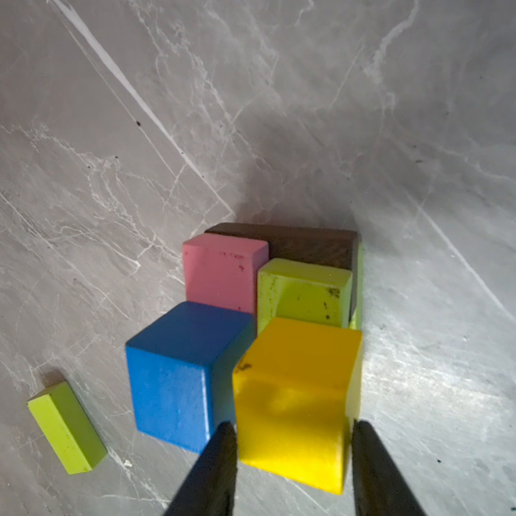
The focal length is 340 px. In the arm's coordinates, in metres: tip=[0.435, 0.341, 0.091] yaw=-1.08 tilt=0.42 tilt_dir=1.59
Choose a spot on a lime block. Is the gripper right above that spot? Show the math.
Lime block: at (305, 291)
Where the gripper would land: (290, 439)
Error right in the picture ≈ -0.005 m (measured in the arm's xy plane; from this camera angle, the point appears right of the landing spot)
Error up in the picture ≈ 0.030 m
Picture right, in the arm's axes = (cos(yaw), sin(yaw)) = (cos(-1.08), sin(-1.08)) = (0.471, -0.882)
Picture up, in the arm's axes = (-sin(yaw), cos(yaw)) = (0.882, 0.471)
Move = error right * picture right + error up * picture up = -0.005 * (0.471, -0.882) + 0.030 * (0.882, 0.471) = (0.024, 0.019) m
Goal = tip + move = (0.435, 0.341) + (0.024, 0.019) = (0.459, 0.360) m
Distance to move = sqrt(0.024^2 + 0.019^2) = 0.031 m
Lined up (within 0.02 m)? 0.031 >= 0.02, so no
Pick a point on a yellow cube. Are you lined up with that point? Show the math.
Yellow cube: at (298, 397)
Where the gripper would land: (290, 439)
Error right in the picture ≈ 0.004 m
Error up in the picture ≈ 0.018 m
Picture right, in the arm's axes = (cos(yaw), sin(yaw)) = (cos(-1.08), sin(-1.08)) = (0.471, -0.882)
Picture up, in the arm's axes = (-sin(yaw), cos(yaw)) = (0.882, 0.471)
Move = error right * picture right + error up * picture up = 0.004 * (0.471, -0.882) + 0.018 * (0.882, 0.471) = (0.018, 0.005) m
Goal = tip + move = (0.435, 0.341) + (0.018, 0.005) = (0.453, 0.346) m
Distance to move = sqrt(0.018^2 + 0.005^2) = 0.019 m
Lined up (within 0.02 m)? 0.019 < 0.02, so yes
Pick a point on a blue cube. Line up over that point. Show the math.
Blue cube: at (180, 376)
Where the gripper would land: (290, 439)
Error right in the picture ≈ -0.032 m
Error up in the picture ≈ 0.015 m
Picture right, in the arm's axes = (cos(yaw), sin(yaw)) = (cos(-1.08), sin(-1.08)) = (0.471, -0.882)
Picture up, in the arm's axes = (-sin(yaw), cos(yaw)) = (0.882, 0.471)
Move = error right * picture right + error up * picture up = -0.032 * (0.471, -0.882) + 0.015 * (0.882, 0.471) = (-0.002, 0.035) m
Goal = tip + move = (0.435, 0.341) + (-0.002, 0.035) = (0.433, 0.376) m
Distance to move = sqrt((-0.002)^2 + 0.035^2) = 0.035 m
Lined up already (within 0.02 m)? 0.035 >= 0.02, so no
